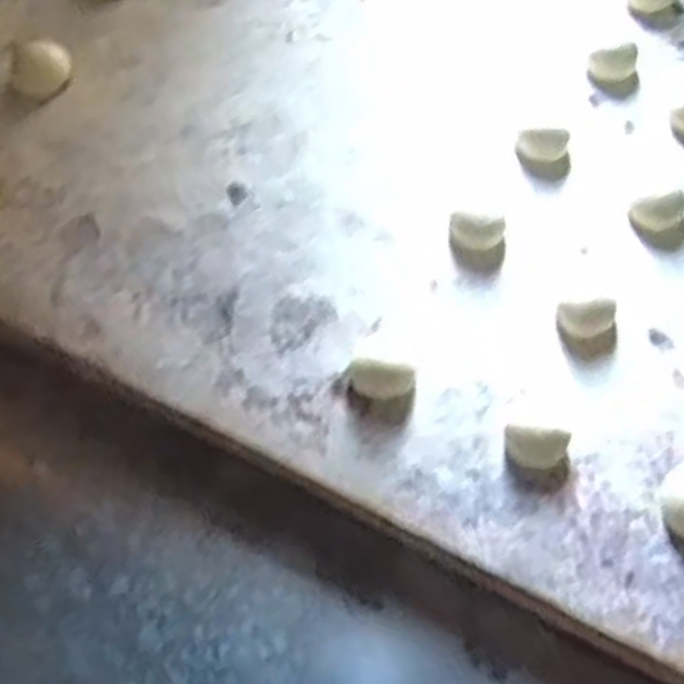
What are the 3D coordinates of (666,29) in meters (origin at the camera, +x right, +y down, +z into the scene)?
(0.208, -0.200, 0.621)

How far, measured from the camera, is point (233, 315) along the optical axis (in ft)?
1.785

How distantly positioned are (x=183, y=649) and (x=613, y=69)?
415 mm

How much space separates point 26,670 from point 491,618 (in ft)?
0.772

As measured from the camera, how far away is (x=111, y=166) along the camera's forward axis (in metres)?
0.584

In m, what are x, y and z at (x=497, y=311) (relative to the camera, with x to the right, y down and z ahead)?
(0.086, -0.017, 0.544)

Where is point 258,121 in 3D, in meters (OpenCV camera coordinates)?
(-0.051, -0.135, 0.595)

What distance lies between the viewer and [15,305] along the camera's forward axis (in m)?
0.549

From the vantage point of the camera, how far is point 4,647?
0.509m

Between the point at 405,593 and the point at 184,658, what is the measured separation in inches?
4.59

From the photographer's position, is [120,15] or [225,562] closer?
[225,562]

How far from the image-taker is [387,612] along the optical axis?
1.708 ft

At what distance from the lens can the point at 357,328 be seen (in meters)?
0.538

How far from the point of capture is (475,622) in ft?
1.714

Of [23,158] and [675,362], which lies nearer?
[675,362]

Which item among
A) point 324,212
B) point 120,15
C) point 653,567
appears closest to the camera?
point 653,567

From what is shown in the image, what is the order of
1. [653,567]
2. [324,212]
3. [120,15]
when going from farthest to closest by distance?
[120,15] → [324,212] → [653,567]

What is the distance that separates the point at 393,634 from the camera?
1.694ft

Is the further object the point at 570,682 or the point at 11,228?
the point at 11,228

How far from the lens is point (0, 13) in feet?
2.071

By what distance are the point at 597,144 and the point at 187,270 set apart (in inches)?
10.00

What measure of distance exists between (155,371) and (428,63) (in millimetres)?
260

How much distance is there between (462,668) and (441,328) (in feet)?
0.571
